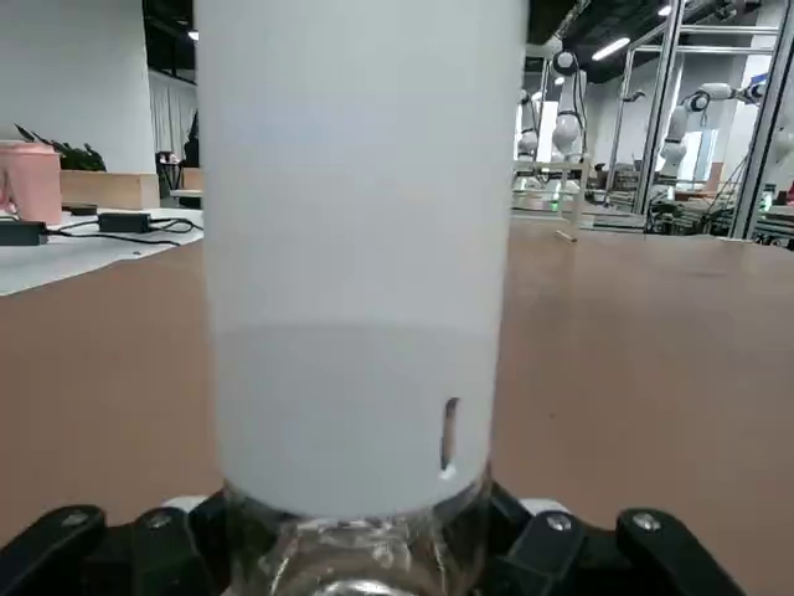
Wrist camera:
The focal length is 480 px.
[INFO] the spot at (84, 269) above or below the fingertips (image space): above
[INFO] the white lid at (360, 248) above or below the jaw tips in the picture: above
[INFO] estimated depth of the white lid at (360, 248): 76 mm
